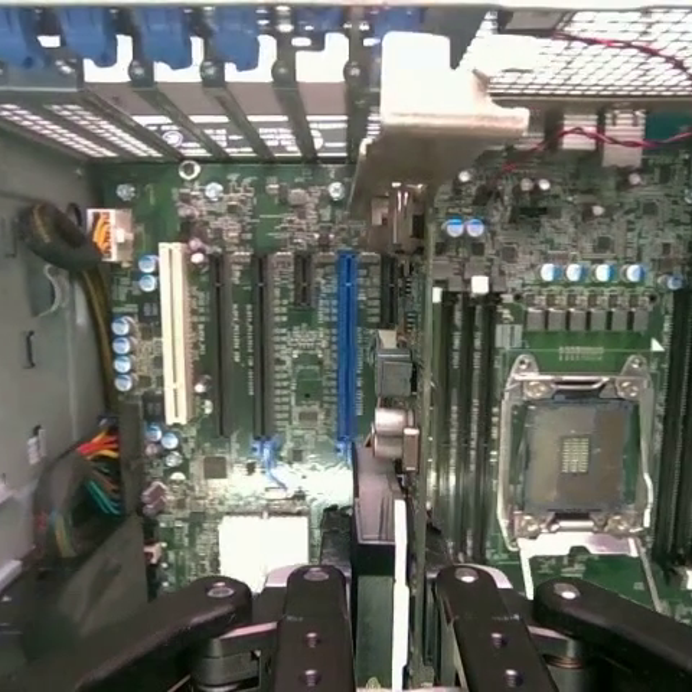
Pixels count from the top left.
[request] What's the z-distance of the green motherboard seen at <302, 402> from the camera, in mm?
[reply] 281 millimetres or so.
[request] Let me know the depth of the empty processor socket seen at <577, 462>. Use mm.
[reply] Approximately 285 millimetres.
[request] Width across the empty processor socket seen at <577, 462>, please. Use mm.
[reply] I'd estimate 74 millimetres.
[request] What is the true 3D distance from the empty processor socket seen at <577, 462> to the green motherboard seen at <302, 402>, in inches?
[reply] Close to 5.6 inches.
